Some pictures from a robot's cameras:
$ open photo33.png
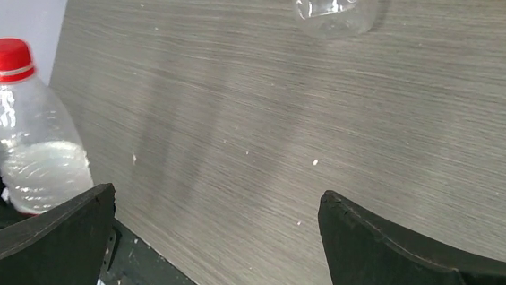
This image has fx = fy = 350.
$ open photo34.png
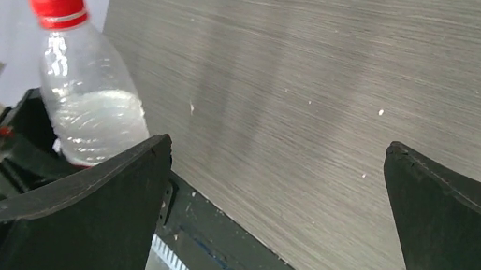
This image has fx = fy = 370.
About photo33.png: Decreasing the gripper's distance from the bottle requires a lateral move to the left.
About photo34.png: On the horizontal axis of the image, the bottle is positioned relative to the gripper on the left.
